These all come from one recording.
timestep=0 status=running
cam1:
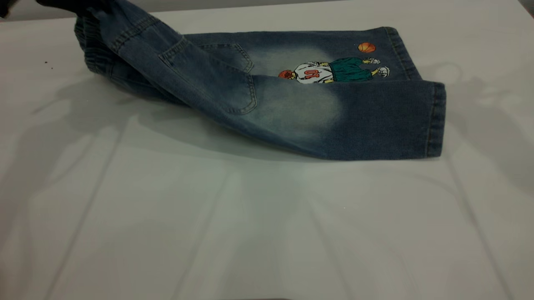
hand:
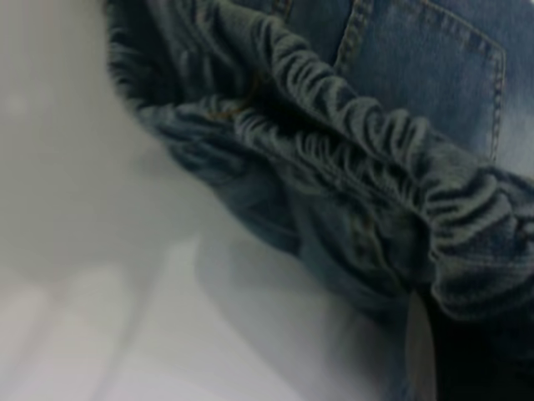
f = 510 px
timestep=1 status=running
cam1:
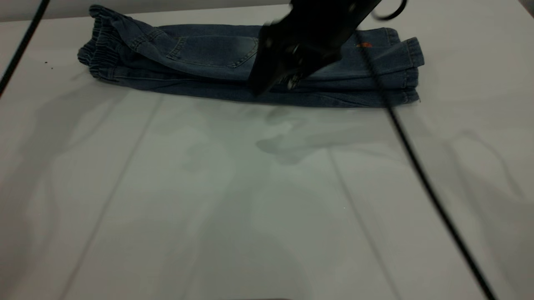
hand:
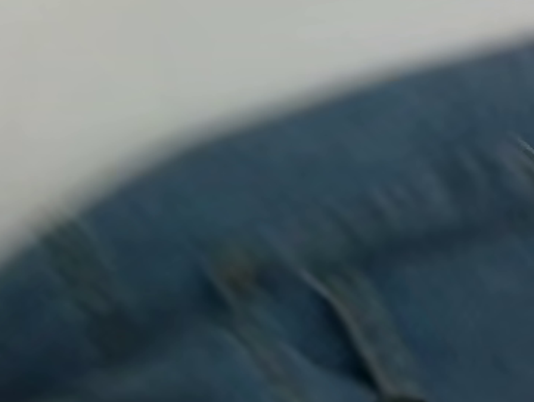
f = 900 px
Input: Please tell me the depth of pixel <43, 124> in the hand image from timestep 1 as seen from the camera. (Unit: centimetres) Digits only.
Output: 24.4
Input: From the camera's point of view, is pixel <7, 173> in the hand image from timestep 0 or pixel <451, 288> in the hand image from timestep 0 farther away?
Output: pixel <7, 173> in the hand image from timestep 0
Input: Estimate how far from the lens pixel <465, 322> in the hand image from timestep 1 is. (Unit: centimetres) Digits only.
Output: 24.5
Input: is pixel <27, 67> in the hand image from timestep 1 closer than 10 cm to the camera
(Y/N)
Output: N
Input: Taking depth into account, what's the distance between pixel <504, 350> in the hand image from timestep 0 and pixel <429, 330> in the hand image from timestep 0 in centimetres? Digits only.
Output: 1.5
